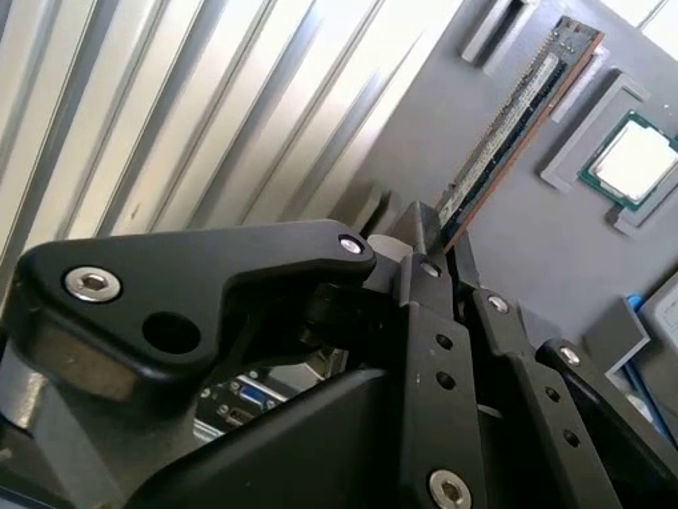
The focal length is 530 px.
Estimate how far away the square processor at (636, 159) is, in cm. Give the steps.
True size ≈ 3.7 cm
Edges: (608, 196), (658, 131)
Apparent size = √((658 - 608)² + (196 - 131)²) = 82 px
Distance from the camera = focal length × true size / apparent size = 530 × 3.7 / 82 = 23.9 cm
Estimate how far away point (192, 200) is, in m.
0.281
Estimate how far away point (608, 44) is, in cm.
23.1
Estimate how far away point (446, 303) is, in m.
0.110
